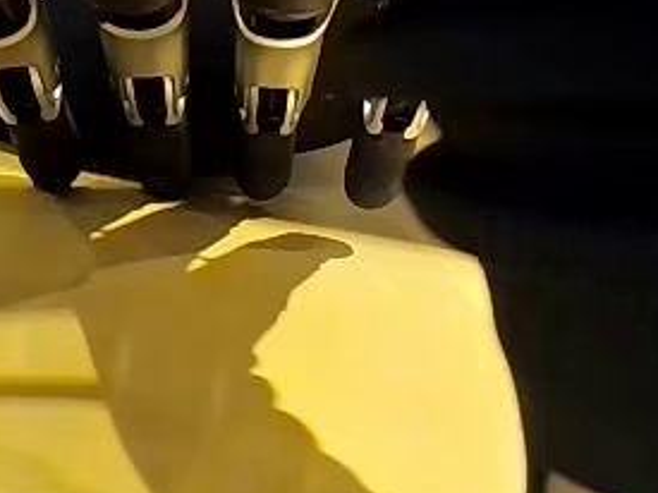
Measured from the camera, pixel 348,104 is 210 mm away.
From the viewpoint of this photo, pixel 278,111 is 160 mm away.
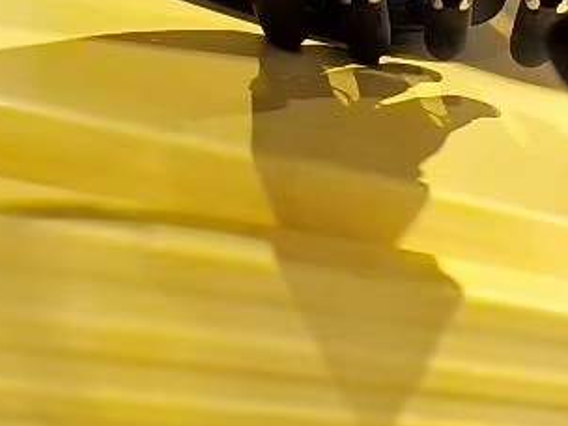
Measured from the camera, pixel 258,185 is 106 mm away.
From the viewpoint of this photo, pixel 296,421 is 119 mm away.
